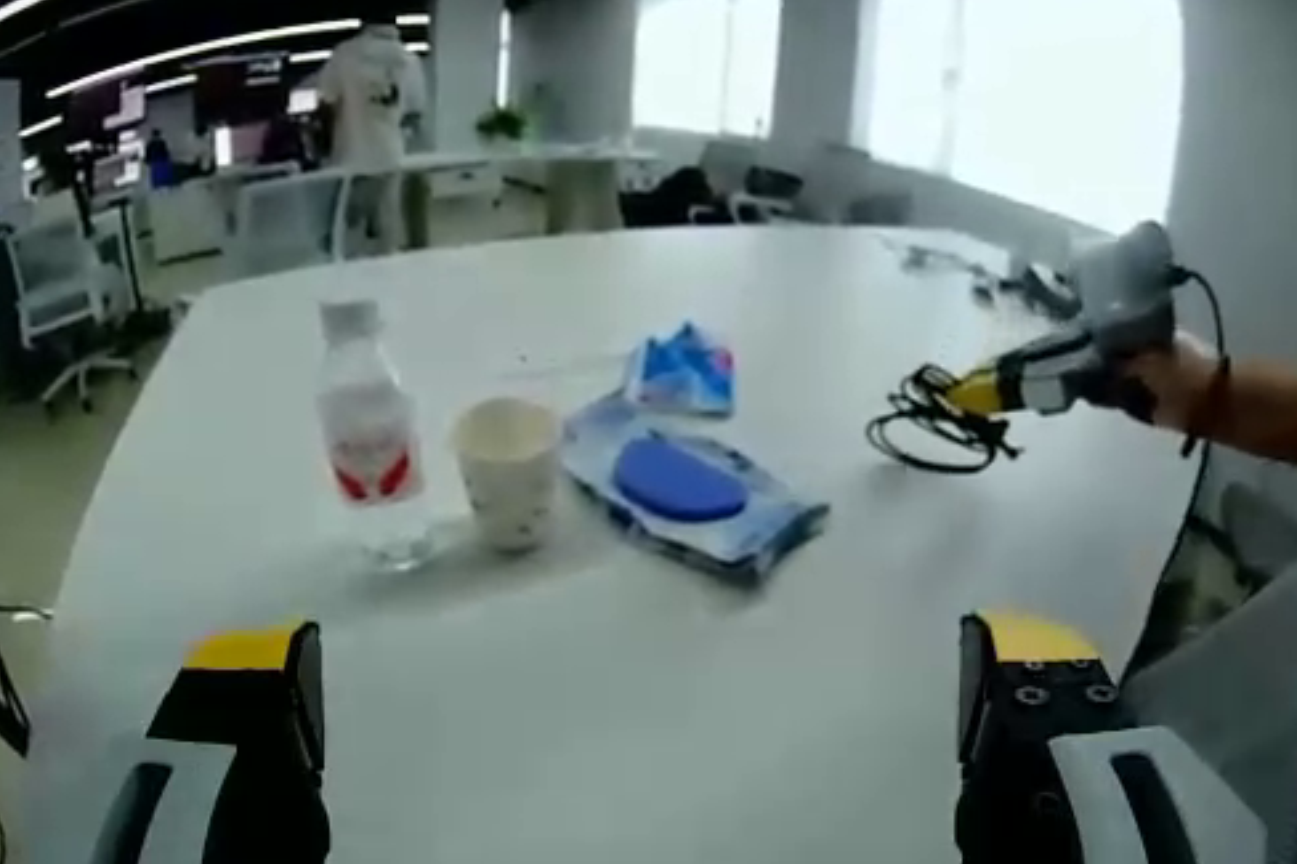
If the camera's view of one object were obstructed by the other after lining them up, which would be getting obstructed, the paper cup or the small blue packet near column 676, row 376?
the small blue packet
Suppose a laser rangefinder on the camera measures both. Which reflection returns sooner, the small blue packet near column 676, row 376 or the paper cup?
the paper cup
